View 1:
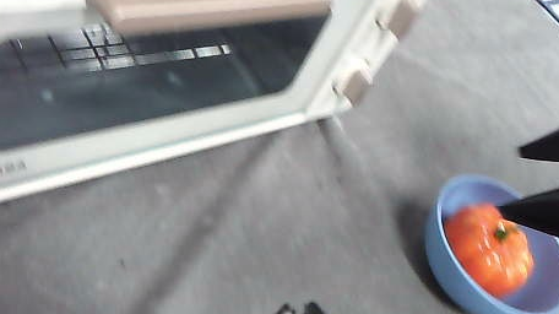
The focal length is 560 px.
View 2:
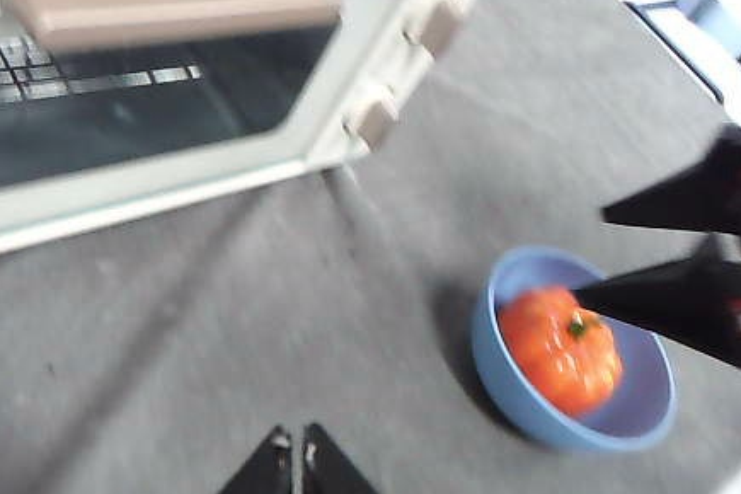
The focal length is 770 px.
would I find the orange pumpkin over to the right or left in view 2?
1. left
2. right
2.
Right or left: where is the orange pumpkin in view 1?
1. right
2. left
1.
